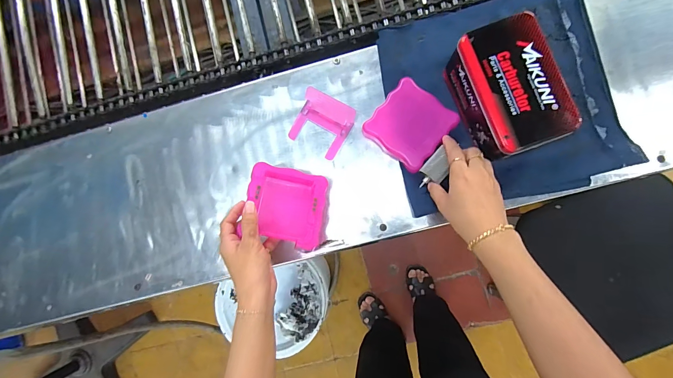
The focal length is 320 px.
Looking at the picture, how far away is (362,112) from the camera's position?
502 millimetres

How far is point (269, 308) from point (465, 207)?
0.263m

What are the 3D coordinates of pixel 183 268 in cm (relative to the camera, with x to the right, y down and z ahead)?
(-24.0, 12.5, 50.5)

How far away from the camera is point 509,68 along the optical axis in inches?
15.30

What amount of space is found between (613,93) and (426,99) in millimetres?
278

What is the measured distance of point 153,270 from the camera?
0.517 meters

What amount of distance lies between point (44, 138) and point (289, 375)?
1060 millimetres

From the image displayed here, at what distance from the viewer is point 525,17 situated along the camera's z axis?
393 millimetres

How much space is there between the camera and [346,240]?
0.490 m

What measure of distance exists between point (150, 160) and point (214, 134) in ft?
0.378

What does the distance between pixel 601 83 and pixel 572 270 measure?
0.410 m

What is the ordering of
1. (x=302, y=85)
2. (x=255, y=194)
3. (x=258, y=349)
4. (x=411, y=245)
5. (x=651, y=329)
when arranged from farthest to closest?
(x=411, y=245)
(x=651, y=329)
(x=302, y=85)
(x=255, y=194)
(x=258, y=349)

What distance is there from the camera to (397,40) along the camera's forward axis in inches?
19.39

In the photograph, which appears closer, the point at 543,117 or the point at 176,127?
the point at 543,117

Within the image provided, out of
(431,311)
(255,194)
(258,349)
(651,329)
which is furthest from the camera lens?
(431,311)

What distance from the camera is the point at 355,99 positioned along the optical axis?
0.504m

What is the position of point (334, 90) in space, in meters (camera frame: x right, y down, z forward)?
(-0.003, -0.155, 0.509)

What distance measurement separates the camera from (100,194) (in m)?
0.544

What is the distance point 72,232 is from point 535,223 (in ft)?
2.923

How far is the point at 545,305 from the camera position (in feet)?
1.049

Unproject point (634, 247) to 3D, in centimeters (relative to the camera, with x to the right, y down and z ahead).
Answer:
(61.2, 12.1, 66.2)

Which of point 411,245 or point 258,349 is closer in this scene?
point 258,349
